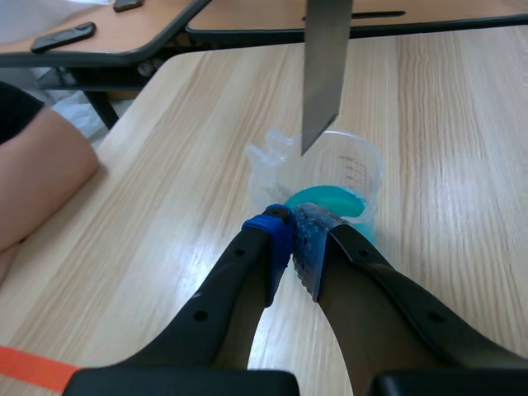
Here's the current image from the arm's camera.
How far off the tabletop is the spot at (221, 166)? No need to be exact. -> 0 cm
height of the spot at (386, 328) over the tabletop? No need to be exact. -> 18 cm
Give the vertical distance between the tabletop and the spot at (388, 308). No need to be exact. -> 18 cm
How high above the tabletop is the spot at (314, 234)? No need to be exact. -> 17 cm
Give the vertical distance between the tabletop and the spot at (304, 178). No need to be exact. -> 5 cm
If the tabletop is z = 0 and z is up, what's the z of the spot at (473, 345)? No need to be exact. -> 19 cm
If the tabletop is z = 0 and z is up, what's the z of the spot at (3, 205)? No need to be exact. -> 6 cm
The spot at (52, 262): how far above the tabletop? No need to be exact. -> 0 cm
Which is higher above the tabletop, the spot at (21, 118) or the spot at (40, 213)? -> The spot at (21, 118)
